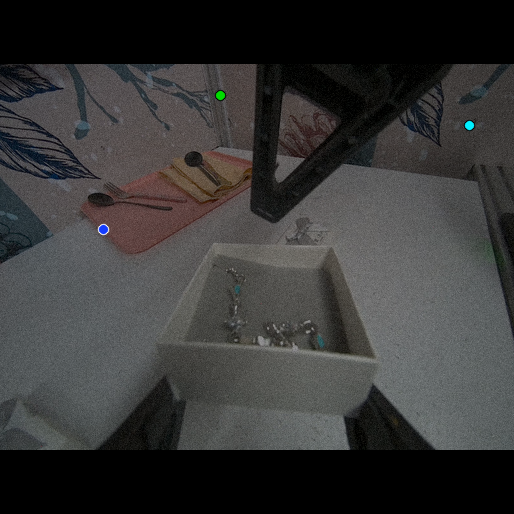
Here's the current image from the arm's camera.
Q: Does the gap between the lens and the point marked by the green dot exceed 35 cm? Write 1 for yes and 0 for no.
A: 1
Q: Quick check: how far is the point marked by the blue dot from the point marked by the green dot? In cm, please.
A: 55.3
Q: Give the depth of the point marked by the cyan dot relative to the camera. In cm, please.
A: 45.4
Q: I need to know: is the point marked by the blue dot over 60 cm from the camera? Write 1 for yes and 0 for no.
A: 0
